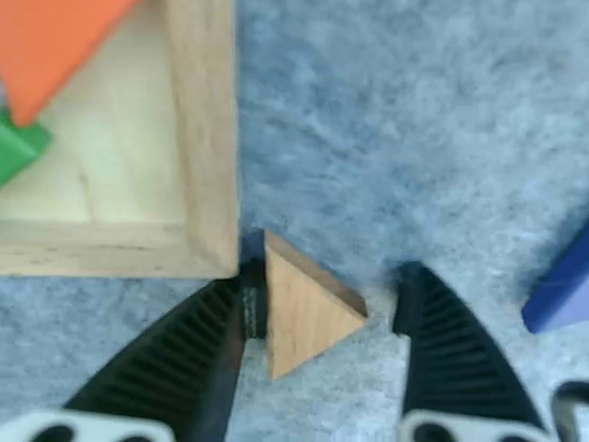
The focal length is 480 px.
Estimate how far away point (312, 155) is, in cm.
8.8
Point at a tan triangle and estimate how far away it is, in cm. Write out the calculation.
Pixel: (314, 312)
Opposite edges: (268, 305), (363, 302)
Size in pixels = √((363 - 268)² + (305 - 302)²) = 95 px
True size ≈ 2.2 cm
Depth = focal length · true size / size in pixels = 480 · 2.2 / 95 = 11.1 cm
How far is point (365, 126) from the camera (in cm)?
8.4
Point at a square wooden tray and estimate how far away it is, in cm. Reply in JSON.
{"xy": [130, 195], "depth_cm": 9.2}
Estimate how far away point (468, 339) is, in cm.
9.2
